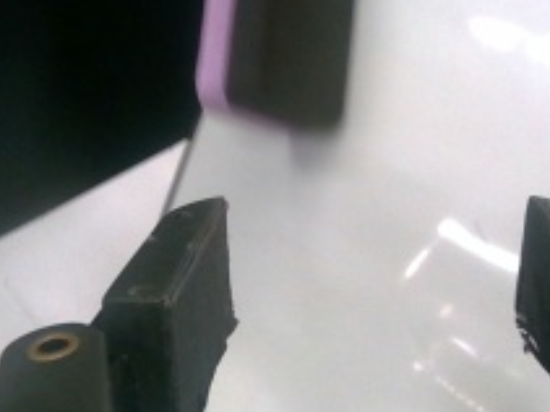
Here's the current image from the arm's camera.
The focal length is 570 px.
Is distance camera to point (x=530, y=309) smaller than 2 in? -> Nope
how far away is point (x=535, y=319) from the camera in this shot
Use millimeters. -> Looking through the camera, point (x=535, y=319) is about 93 mm away.
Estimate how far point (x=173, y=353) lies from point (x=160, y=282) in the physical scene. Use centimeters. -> The Euclidean distance from point (x=160, y=282) to point (x=173, y=353) measures 0.9 cm.
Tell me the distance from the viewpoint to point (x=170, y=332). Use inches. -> From where the picture was taken, point (x=170, y=332) is about 2.8 in away.
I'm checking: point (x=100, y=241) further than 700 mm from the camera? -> Nope
